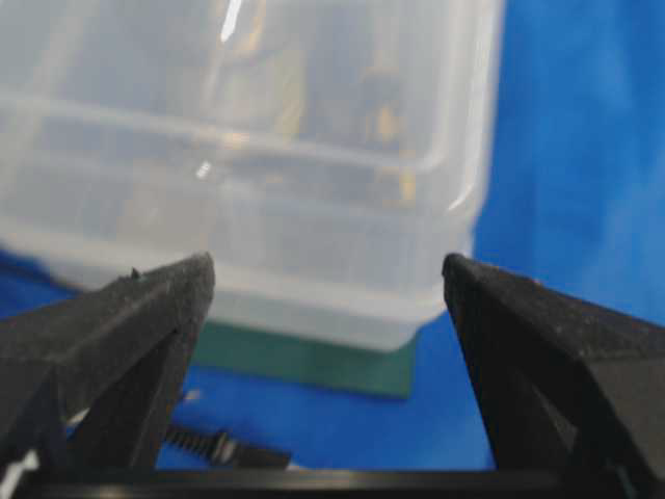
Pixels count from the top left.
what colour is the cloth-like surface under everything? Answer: bright blue
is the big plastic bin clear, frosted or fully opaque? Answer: frosted, see-through
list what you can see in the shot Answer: translucent plastic bin, flat green item, blue surface, dark ridged item, black gripper fingers
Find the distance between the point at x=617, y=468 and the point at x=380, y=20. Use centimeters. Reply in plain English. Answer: Estimated: 34.0 centimetres.
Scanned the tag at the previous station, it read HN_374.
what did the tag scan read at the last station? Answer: HN_374
